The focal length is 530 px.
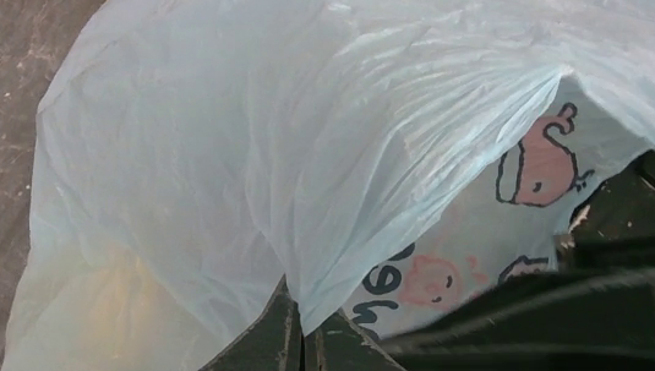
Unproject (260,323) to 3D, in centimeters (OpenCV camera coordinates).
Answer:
(-1.3, 2.7, 10.1)

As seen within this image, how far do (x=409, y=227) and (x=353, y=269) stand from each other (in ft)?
0.050

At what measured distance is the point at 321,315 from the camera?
4.17 inches

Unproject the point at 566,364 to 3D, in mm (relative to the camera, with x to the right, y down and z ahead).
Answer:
(74, 55, 162)

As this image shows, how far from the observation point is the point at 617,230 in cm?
42.9

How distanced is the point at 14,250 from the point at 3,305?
4.0cm

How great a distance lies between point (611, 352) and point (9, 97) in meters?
0.429

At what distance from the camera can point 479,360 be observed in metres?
0.179

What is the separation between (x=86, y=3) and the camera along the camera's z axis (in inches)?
17.06

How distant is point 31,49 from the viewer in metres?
0.417

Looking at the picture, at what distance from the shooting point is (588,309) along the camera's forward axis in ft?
0.513

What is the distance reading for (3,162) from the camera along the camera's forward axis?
15.32 inches

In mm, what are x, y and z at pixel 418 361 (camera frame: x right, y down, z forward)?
(32, 63, 188)

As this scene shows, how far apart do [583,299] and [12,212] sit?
0.380 meters

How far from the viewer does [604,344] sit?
15.3cm

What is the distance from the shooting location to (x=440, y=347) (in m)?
0.185
